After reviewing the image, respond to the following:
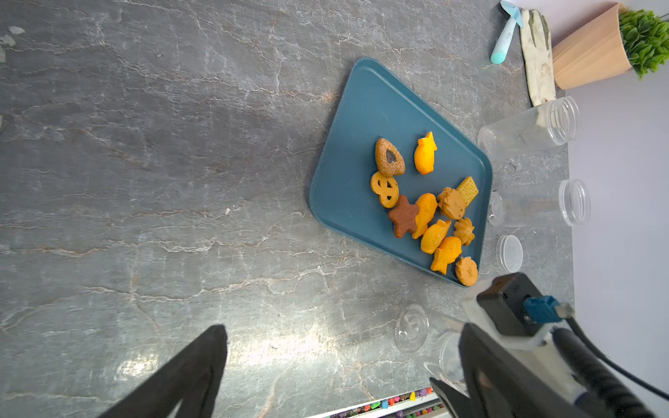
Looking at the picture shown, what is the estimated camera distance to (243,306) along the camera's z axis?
0.742 ft

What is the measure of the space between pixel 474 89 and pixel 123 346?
571 mm

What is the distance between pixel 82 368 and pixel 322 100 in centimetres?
30.8

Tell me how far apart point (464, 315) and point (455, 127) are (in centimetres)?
27.8

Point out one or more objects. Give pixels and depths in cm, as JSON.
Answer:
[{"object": "cookies", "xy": [427, 213], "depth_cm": 32.2}, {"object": "heart cookie", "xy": [389, 157], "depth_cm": 30.6}, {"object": "tray", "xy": [370, 119], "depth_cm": 30.9}, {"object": "pot", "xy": [589, 58], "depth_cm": 52.0}, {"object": "bench", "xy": [145, 182], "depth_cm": 19.9}, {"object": "glove", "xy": [537, 61], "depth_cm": 53.2}]

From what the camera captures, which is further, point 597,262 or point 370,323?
point 597,262

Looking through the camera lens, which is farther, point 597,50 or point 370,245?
point 597,50

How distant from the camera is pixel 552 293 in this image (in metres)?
0.51

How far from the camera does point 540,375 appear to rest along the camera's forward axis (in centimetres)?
16.4

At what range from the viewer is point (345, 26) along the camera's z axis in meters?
0.31

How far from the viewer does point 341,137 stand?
28.7 centimetres

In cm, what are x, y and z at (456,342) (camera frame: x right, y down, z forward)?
(18.1, 19.3, 35.5)

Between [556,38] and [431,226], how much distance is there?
0.66 m

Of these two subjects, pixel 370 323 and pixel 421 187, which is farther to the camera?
pixel 421 187

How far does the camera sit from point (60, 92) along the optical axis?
18.0 cm

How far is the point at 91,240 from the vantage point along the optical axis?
18.1cm

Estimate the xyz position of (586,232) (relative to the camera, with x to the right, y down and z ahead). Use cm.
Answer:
(63.5, 6.2, 59.6)

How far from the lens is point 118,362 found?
183mm
